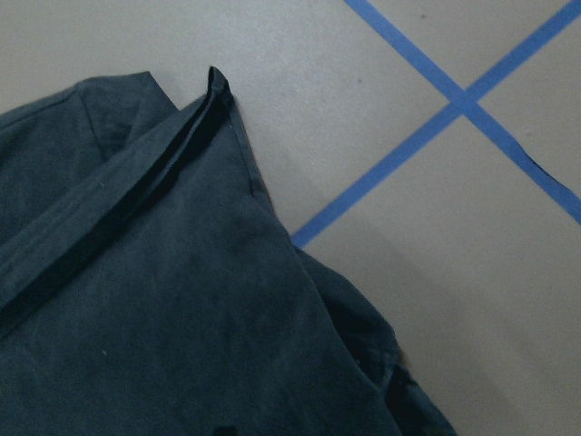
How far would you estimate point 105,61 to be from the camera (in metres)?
0.30

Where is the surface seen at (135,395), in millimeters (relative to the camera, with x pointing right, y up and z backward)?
(-90, -103, -241)

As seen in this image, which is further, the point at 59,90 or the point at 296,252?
the point at 59,90

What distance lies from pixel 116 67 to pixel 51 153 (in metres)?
0.07

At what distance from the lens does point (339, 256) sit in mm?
240

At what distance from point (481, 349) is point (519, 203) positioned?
80 mm

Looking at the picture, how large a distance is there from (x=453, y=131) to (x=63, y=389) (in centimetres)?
27.6

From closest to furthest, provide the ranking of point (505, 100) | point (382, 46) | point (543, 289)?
point (543, 289) < point (505, 100) < point (382, 46)

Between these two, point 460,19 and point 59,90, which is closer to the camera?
point 460,19

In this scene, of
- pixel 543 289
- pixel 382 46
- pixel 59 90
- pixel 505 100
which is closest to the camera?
pixel 543 289

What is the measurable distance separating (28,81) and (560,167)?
35.4 cm

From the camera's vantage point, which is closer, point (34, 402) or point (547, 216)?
point (547, 216)

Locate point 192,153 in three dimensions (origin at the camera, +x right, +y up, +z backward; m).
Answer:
(-0.060, 0.038, -0.253)

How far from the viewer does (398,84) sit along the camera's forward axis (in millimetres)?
251

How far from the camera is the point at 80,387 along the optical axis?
0.25 metres

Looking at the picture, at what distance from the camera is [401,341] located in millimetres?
225

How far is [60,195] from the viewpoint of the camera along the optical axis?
0.27m

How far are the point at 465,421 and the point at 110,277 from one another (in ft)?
0.70

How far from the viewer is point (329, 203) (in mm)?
247

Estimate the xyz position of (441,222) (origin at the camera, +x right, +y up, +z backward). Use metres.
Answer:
(0.083, -0.003, -0.232)

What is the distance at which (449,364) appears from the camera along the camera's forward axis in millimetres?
219

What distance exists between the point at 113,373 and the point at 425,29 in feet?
0.91

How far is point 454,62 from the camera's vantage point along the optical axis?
0.25 meters
